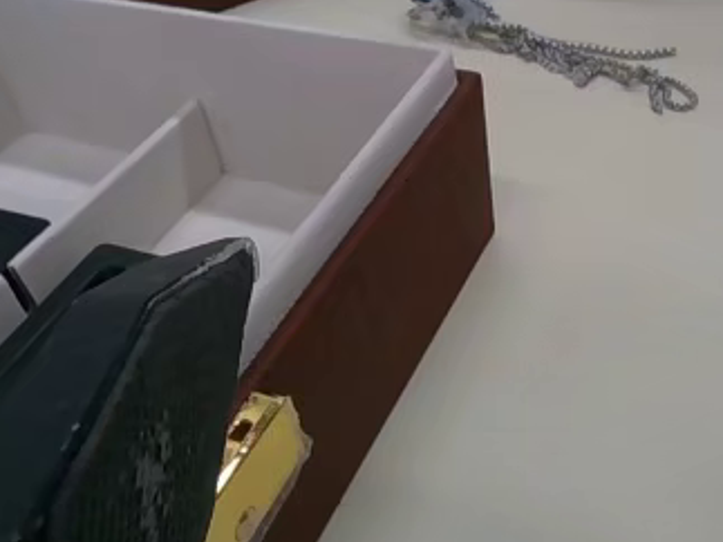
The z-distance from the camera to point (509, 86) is 28.3 cm.
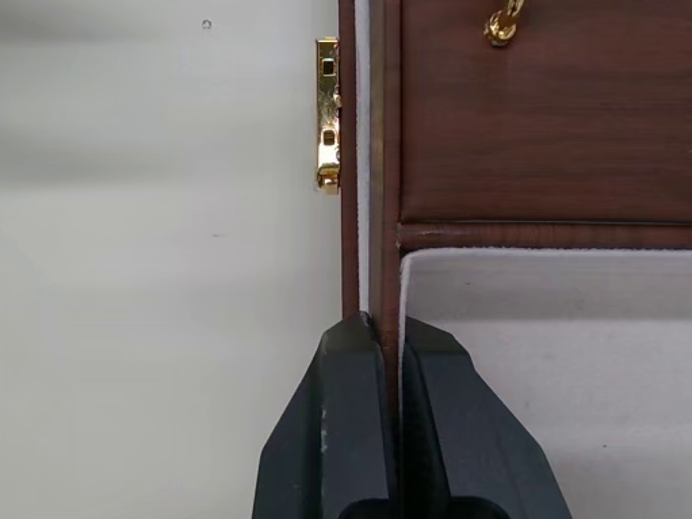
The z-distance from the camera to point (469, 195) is 8.1 cm.
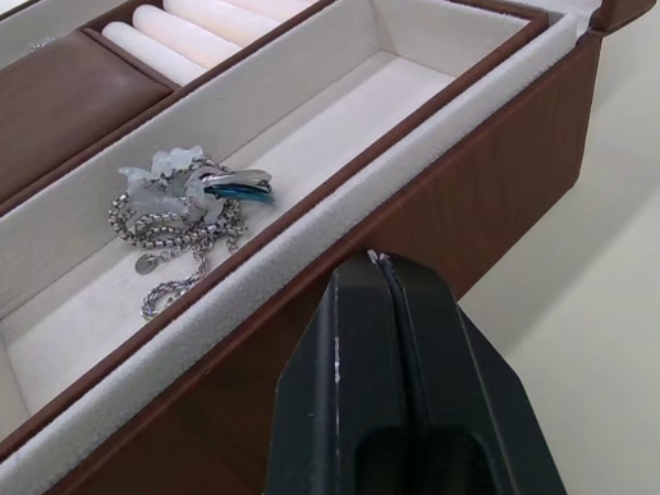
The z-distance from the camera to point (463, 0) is 13.4 cm.
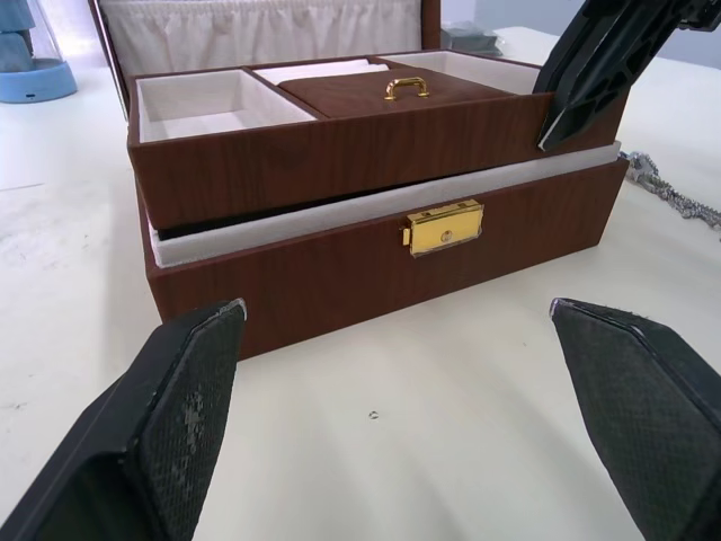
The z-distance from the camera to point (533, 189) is 19.9 cm.
